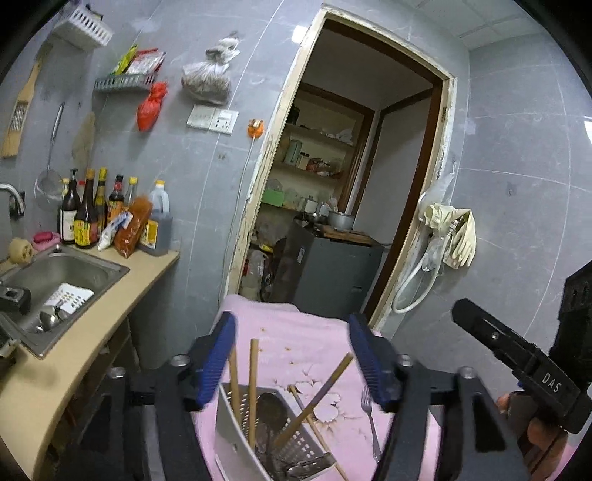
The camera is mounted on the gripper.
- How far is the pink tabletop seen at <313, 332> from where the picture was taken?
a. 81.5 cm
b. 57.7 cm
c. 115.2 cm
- b. 57.7 cm
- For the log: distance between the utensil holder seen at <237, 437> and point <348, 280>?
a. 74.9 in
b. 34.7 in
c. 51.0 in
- c. 51.0 in
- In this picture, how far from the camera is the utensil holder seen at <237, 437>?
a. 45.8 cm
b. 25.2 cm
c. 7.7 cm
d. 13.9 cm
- d. 13.9 cm
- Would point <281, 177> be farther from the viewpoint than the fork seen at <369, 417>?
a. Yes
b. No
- a. Yes
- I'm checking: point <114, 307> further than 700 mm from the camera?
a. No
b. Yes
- a. No
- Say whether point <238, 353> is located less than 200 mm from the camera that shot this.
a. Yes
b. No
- b. No
